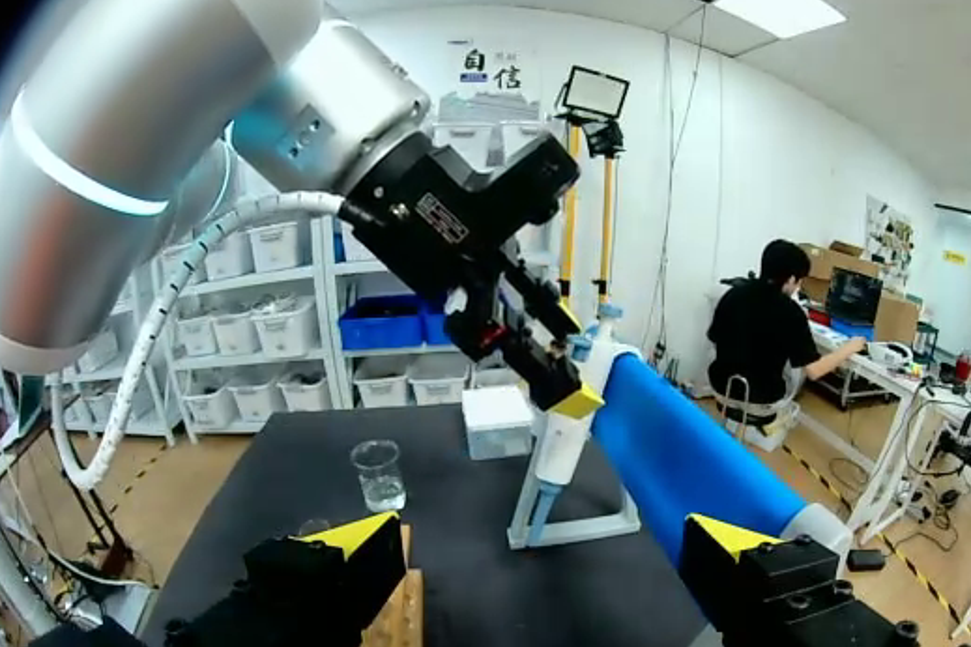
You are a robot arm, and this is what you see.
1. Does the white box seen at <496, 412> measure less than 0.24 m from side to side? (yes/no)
Yes.
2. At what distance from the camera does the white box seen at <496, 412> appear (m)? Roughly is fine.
0.63 m.
